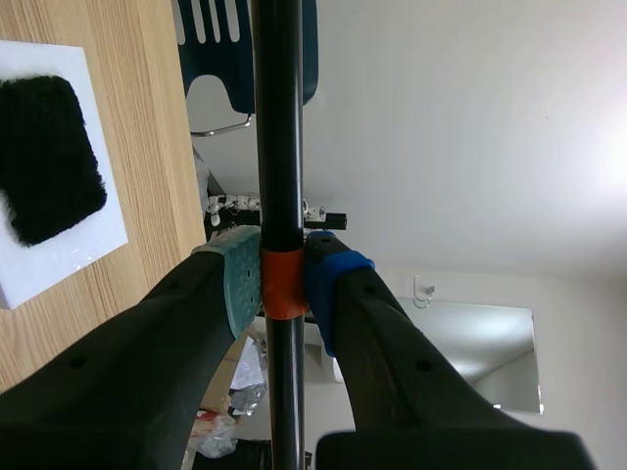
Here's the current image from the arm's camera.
the point at (450, 97)/the point at (612, 211) closer to camera: The point at (450, 97).
distance camera to the point at (442, 330): 2.48m.
distance between the point at (226, 413) and the point at (31, 272): 1.92m.
lens-to-point at (226, 413) distance: 1.92m.
camera depth of the point at (400, 77): 1.28m.
deeper of the point at (31, 272) and the point at (496, 251): The point at (496, 251).
measured distance the point at (450, 97) to the point at (612, 211): 1.04m.
distance between the point at (496, 251) and the point at (442, 330): 0.63m.
